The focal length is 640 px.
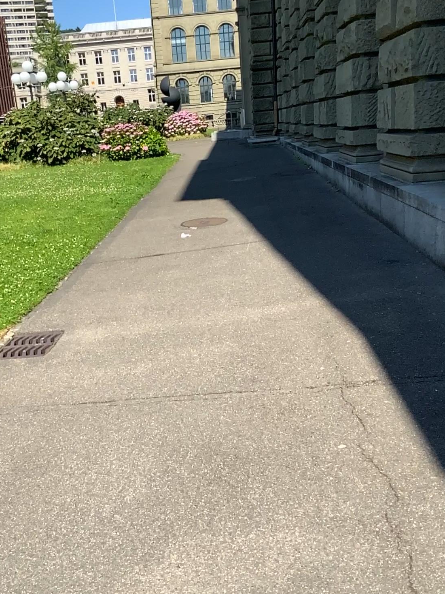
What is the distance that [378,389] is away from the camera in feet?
11.0

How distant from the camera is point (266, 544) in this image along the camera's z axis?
2.27 metres

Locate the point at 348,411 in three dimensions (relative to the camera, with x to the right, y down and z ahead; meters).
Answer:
(0.61, 0.56, 3.18)

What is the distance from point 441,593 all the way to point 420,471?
66 centimetres

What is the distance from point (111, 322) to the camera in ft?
16.1

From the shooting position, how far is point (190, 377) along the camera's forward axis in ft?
12.5

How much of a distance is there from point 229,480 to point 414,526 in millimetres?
758

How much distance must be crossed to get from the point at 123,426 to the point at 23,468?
55cm

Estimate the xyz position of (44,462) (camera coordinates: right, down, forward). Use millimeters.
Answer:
(-817, 761, 2946)

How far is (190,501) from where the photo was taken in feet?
8.39

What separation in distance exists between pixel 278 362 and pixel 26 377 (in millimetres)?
1572

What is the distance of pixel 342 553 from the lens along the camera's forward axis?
219 centimetres

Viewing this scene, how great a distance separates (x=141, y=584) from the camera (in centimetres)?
212

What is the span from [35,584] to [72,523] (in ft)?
1.09

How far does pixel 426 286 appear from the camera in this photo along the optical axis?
493 cm

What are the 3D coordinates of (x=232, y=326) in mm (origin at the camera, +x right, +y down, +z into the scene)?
(73, 207, 4589)

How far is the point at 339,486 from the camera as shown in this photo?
2.56 meters
